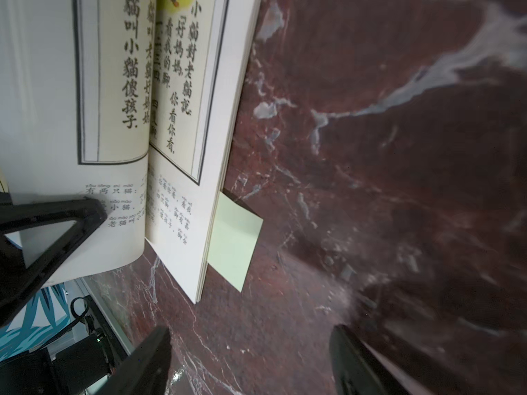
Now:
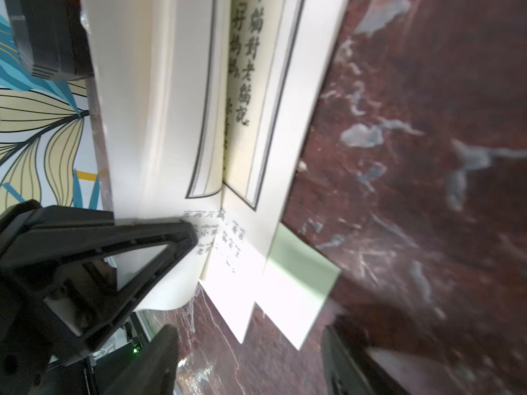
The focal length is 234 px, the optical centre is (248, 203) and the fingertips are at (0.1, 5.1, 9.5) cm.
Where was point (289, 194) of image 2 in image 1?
[224, 160]
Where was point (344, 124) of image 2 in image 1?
[254, 102]
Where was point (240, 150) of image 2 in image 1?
[186, 136]
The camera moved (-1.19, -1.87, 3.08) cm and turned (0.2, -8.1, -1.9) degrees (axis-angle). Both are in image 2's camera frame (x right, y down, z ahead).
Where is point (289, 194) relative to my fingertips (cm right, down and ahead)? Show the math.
Same point in image 1: (224, 160)
Lens distortion: small, but non-square pixels can throw off triangulation
Depth ≈ 10.0 cm
Right of the camera = (x - centre x) · depth / focal length = (289 - 248) · 10.0 / 234 = 1.8 cm
Down from the camera = (y - centre y) · depth / focal length = (194 - 203) · 10.0 / 234 = -0.4 cm
Offset = (right, down, depth) - fingertips = (1.8, -0.4, 10.0) - (0.1, 5.1, 9.5) = (1.7, -5.5, 0.5) cm
If I closed now, would that point be between the fingertips? no
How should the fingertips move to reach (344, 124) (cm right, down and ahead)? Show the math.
Same point in image 1: (254, 102)
Lens distortion: small
Without the rotation = (254, 102) rotated by (-0.2, 8.1, 1.9) degrees = (291, 102)
Shift in x = 291 - 344 = -53 px
Pixels from centre = 291 - 248 = 43 px
Depth = (focal length · move right - pixels from centre · move ahead) / shift = (234 · (-1.19) - 43 · 3.08) / (-53) = (-278.46 - 132.44) / (-53) = -410.9 / (-53) = 7.8 cm
Right of the camera ≈ 3.2 cm
Down from the camera ≈ -2.4 cm
Offset = (right, down, depth) - fingertips = (3.2, -2.4, 7.8) - (0.1, 5.1, 9.5) = (3.1, -7.5, -1.7) cm
If I closed now, would that point be between the fingertips? no
